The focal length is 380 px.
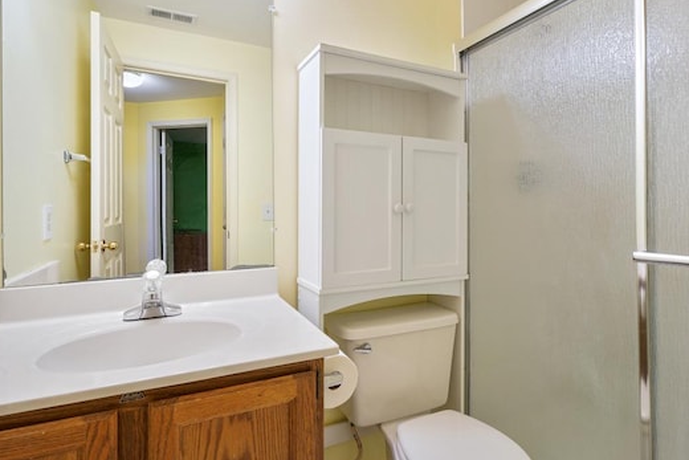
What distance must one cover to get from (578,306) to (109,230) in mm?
1535

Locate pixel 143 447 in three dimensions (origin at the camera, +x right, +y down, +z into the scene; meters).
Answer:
(-0.38, 0.41, 0.73)

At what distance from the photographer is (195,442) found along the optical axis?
0.76 metres

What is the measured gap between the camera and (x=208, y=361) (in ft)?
2.57

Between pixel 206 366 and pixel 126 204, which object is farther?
pixel 126 204

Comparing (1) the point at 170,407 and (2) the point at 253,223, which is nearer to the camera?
(1) the point at 170,407

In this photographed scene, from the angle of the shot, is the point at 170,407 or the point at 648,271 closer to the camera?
the point at 170,407

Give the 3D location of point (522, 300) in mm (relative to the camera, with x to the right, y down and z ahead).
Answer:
(674, 263, 1426)

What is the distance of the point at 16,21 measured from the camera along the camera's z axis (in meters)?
1.00

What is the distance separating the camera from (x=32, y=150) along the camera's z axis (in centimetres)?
105

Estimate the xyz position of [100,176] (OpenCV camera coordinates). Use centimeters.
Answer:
(-75, -17, 117)

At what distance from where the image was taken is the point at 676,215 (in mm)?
995

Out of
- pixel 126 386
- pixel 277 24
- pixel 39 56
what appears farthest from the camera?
pixel 277 24

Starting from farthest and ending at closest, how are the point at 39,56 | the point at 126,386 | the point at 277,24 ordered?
the point at 277,24, the point at 39,56, the point at 126,386

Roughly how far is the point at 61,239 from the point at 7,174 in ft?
0.72

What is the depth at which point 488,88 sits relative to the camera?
1517 mm

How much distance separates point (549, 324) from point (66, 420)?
4.54ft

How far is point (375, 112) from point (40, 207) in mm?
1168

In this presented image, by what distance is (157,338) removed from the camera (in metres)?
1.05

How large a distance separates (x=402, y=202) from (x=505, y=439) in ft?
2.65

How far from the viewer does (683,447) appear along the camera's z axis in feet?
3.40

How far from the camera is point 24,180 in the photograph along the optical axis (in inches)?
40.7

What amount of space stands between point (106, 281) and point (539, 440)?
1582mm
